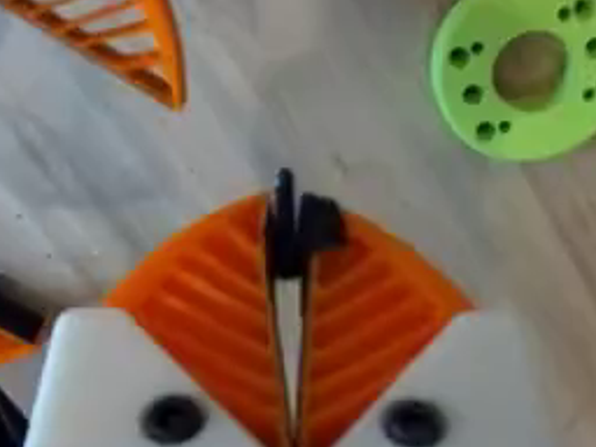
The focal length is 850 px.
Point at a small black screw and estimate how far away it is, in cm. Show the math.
Pixel: (413, 420)
Opposite edges: (382, 423), (445, 423)
Span in pixels = 445 - 382 = 63 px
Physical span ≈ 1.0 cm
Depth = focal length · physical span / span in pixels = 850 · 1.0 / 63 = 13.5 cm
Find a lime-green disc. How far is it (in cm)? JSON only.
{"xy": [536, 1], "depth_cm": 38.3}
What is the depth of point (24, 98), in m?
0.423
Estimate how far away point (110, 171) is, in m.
0.436
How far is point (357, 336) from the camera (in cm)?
16.1
